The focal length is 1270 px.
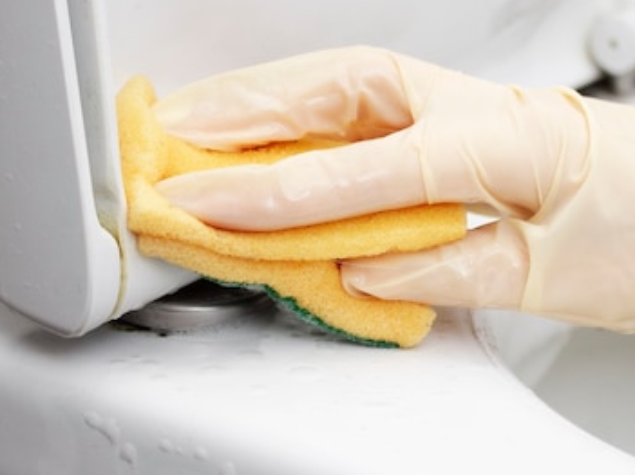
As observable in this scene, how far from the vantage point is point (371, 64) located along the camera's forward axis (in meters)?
0.56

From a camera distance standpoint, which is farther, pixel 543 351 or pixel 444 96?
pixel 543 351

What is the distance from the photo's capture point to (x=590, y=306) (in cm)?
58

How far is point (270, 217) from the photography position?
533mm

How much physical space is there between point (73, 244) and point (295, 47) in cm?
21

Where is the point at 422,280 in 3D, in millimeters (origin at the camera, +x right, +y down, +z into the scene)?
(46, 19, 558)

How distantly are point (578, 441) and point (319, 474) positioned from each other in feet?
0.34

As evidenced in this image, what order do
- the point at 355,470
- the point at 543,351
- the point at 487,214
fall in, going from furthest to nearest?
the point at 543,351, the point at 487,214, the point at 355,470

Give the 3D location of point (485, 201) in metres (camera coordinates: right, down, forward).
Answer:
(0.07, -0.02, 0.55)

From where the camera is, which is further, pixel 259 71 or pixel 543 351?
pixel 543 351

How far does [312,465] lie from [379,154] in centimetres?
13

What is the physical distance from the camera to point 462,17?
77 cm

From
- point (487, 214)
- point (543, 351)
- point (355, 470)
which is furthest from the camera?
point (543, 351)

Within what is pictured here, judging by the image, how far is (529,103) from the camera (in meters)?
0.56

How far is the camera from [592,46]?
35.5 inches

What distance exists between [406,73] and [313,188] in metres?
0.07

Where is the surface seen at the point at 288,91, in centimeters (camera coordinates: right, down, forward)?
(-1, -6, 56)

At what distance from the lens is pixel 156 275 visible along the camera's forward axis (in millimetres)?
555

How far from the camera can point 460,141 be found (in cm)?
54

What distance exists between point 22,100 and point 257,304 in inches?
6.2

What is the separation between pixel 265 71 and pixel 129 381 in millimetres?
148

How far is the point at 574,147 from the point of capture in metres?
0.55
